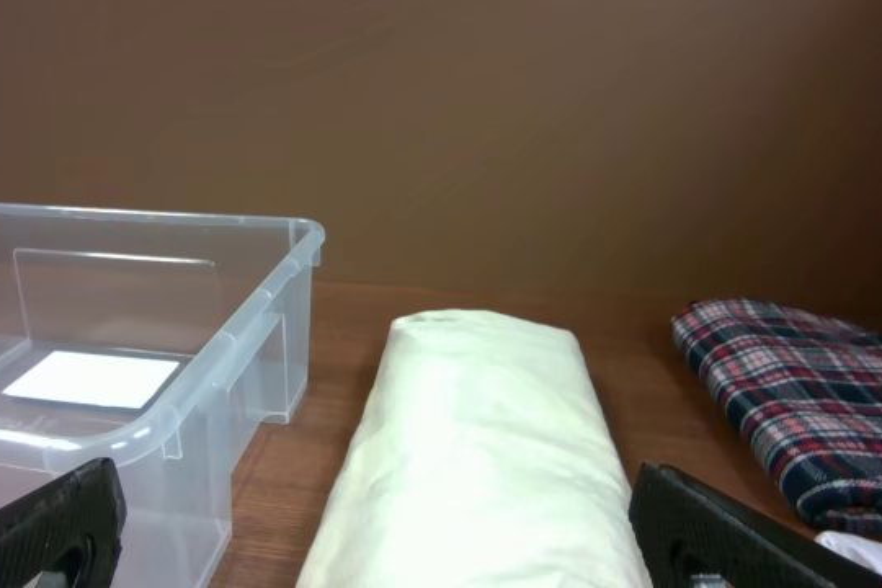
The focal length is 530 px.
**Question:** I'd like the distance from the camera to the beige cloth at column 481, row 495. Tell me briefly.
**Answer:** 0.27 m.

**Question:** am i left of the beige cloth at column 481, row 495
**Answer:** yes

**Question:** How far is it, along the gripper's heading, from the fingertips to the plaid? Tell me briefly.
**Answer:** 0.26 m ahead.

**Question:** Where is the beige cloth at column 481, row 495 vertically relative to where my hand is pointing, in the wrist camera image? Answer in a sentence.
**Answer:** Moving 0.14 m down aligns it.

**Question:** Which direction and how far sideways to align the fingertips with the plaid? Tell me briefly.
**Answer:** About 0.31 m right.

